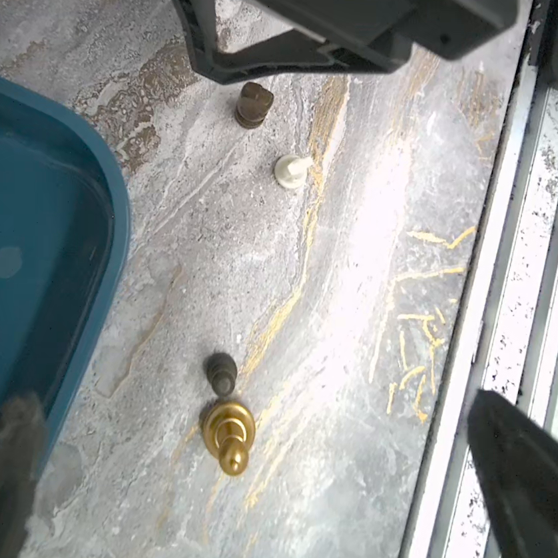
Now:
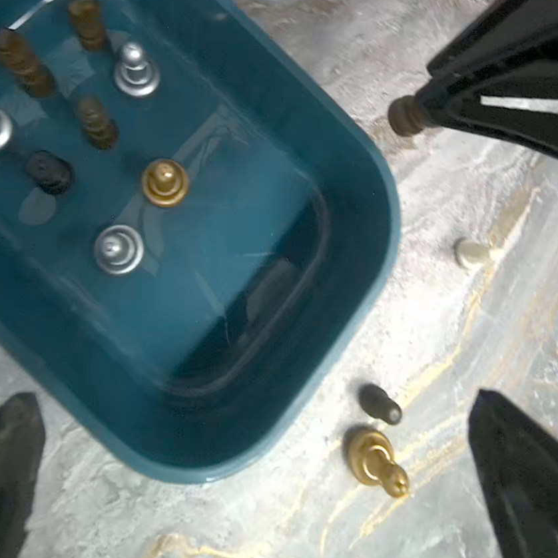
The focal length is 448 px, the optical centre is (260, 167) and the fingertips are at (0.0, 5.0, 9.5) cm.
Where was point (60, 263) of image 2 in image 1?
out of view
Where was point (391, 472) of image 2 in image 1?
[227, 450]
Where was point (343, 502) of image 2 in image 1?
[217, 485]
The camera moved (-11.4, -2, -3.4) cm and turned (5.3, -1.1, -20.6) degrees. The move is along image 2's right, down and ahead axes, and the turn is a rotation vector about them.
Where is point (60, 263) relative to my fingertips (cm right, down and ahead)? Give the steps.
In image 1: out of view, so can't triangulate
Depth by eye ≈ 23.4 cm
Right of the camera ≈ -10.5 cm
Down from the camera ≈ 4.7 cm
Offset = (right, down, depth) − fingertips = (-10.5, 4.7, 23.4) − (0.0, 5.0, 9.5) = (-10.5, -0.3, 13.9) cm
Between the fingers? no
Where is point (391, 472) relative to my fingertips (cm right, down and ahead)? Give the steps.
In image 1: (227, 450)
Lens distortion: small
Without the rotation = (227, 450) rotated by (-5.3, 1.1, 20.6) degrees = (123, 479)
Parallax in x = 123 − 391 = -268 px
Pixels from centre = 123 − 260 = -137 px
Depth = (focal length × move right − pixels from centre × move ahead) / parallax = (448 × (-11.4) − (-137) × (-3.4)) / (-268) = (-5107.2 − 465.8) / (-268) = -5573 / (-268) = 20.8 cm
Right of the camera ≈ 6.1 cm
Down from the camera ≈ 13.3 cm
Offset = (right, down, depth) − fingertips = (6.1, 13.3, 20.8) − (0.0, 5.0, 9.5) = (6.1, 8.3, 11.3) cm
Between the fingers? no
